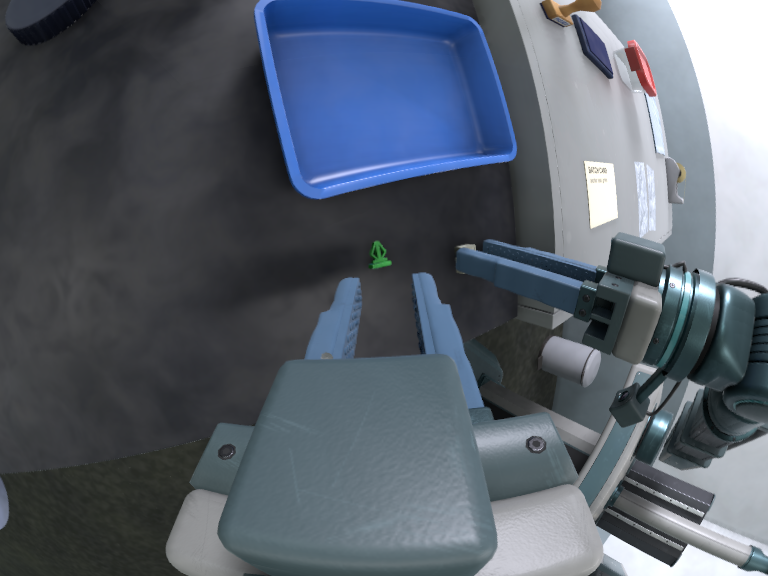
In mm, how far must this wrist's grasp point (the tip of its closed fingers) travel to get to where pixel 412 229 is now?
70

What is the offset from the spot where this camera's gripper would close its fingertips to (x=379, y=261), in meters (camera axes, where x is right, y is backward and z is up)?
(-0.005, -0.036, 0.019)

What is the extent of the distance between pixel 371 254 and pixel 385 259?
1.1 cm

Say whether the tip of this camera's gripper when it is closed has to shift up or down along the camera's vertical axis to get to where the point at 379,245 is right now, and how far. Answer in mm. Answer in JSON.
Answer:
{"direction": "up", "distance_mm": 30}

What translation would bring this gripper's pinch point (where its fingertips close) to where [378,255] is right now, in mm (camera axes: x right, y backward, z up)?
(-5, -35, 23)

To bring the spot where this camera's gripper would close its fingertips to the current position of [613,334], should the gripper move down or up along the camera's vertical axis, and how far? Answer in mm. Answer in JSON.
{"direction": "down", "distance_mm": 25}

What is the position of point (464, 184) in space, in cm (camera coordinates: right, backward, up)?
(6.8, -23.7, 8.7)

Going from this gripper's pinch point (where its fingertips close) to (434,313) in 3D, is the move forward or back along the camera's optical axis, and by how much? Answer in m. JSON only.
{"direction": "back", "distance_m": 0.046}

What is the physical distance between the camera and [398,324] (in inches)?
8.93

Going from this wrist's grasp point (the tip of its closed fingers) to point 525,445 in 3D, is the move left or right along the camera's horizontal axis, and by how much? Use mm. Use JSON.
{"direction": "right", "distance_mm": 28}

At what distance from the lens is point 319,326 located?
0.12 m

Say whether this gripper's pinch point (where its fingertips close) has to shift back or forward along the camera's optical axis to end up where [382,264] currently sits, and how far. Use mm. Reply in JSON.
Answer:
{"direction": "forward", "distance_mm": 35}

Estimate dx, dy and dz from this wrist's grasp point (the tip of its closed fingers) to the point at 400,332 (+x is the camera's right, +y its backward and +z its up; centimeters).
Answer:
(1.1, -6.0, -3.4)

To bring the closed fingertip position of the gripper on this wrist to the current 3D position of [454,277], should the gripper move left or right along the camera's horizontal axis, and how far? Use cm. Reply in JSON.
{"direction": "right", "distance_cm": 5.8}

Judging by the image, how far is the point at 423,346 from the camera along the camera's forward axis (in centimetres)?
10.9

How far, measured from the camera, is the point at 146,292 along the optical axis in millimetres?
138

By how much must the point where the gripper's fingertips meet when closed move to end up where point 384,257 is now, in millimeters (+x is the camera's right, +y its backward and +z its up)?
(-1, -43, 22)

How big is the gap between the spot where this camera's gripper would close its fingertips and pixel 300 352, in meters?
0.07

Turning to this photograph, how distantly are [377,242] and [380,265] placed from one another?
16mm
